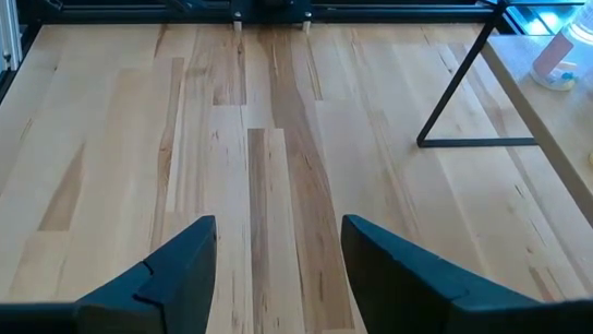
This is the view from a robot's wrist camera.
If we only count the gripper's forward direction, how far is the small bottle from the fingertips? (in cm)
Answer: About 17.2 cm along the axis.
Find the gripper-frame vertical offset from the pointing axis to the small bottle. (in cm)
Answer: Go 3.6 cm up.
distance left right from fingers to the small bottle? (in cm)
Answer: From here, 21.8 cm right.
